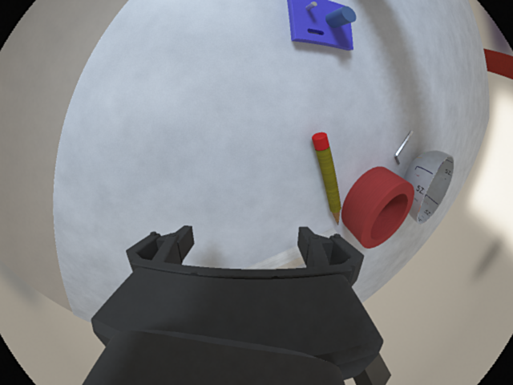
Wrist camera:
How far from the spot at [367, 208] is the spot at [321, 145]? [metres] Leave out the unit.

0.096

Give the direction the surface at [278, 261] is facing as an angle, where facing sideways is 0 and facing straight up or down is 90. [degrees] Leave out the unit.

1

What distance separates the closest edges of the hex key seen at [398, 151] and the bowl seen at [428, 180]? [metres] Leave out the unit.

0.025

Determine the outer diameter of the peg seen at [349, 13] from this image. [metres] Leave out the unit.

0.016

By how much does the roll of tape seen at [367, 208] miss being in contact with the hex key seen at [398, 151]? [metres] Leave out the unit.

0.018

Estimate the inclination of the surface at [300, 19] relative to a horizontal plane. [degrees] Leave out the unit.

0

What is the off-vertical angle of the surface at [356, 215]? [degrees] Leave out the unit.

0

